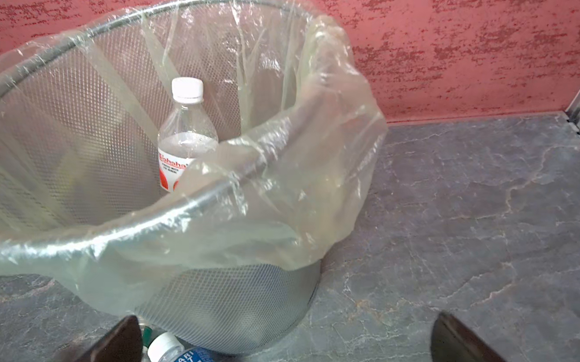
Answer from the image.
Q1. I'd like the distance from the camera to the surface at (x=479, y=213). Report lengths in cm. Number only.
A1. 41.5

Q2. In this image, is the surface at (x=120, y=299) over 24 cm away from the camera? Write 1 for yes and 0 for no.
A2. 0

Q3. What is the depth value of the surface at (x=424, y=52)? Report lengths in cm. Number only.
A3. 46.3

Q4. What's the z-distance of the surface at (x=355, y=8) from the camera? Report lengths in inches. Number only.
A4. 16.4

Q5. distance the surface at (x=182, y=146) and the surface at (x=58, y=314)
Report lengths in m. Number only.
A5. 0.304

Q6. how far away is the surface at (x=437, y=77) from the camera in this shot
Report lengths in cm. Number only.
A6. 49.3

